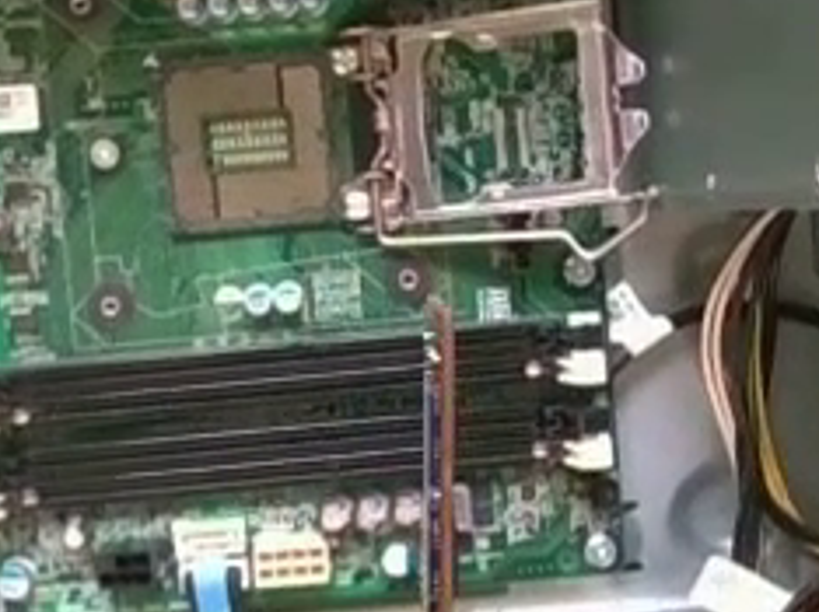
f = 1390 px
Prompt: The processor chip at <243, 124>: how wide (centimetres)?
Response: 4.1 cm

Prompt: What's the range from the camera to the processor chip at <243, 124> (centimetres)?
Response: 34.4 cm

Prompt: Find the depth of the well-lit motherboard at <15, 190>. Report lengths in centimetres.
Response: 34.6 cm

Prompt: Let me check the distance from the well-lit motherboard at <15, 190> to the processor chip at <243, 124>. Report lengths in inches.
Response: 2.3 in

